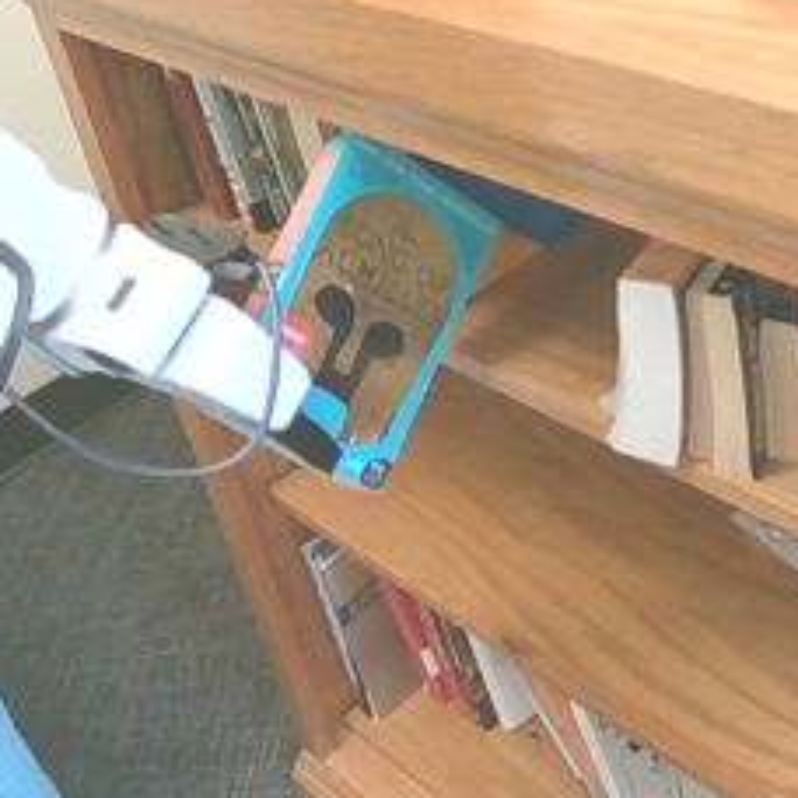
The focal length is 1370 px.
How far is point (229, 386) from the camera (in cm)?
72.1
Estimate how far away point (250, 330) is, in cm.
72.7
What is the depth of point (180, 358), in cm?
71.4
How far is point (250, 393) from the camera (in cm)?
72.8
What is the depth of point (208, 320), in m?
0.722
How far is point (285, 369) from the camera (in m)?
0.741
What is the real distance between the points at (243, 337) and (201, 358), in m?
0.025
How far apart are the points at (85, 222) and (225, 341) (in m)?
0.097
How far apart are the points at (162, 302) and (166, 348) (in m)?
0.024
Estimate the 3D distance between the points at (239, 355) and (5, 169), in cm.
15.0
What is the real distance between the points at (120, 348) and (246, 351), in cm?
6.4
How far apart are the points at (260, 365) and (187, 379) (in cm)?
4.0
